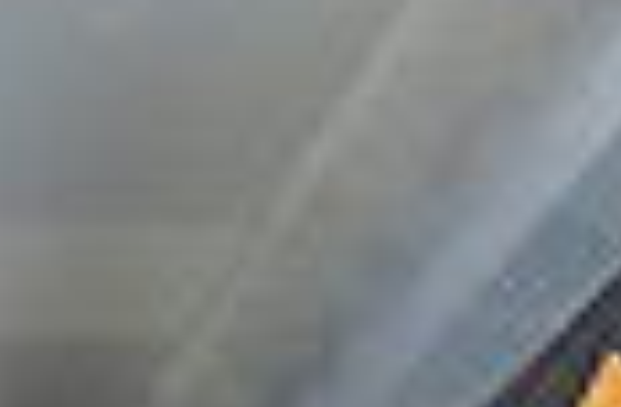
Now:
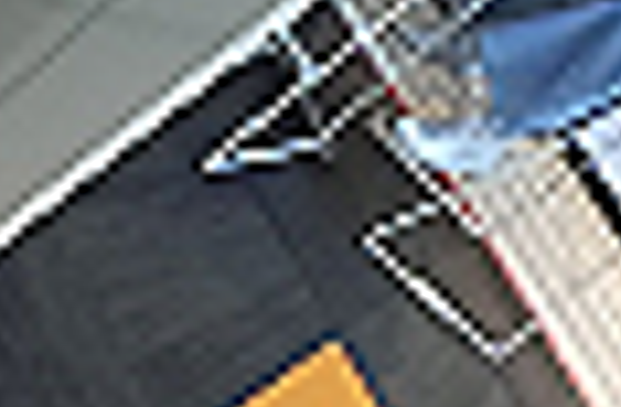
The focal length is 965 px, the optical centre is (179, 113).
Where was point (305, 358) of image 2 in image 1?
[590, 384]
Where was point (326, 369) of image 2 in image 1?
[616, 386]
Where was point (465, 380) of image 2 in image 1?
out of view
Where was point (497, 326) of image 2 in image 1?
out of view
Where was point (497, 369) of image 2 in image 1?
out of view
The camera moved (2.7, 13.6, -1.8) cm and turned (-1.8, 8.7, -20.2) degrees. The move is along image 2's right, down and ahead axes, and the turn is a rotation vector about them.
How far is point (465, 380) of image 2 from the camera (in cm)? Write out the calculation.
Match in image 1: out of view, so can't triangulate
Depth by eye ≈ 233.4 cm
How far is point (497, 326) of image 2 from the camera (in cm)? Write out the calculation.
Match in image 1: out of view, so can't triangulate
Depth by eye ≈ 262.2 cm
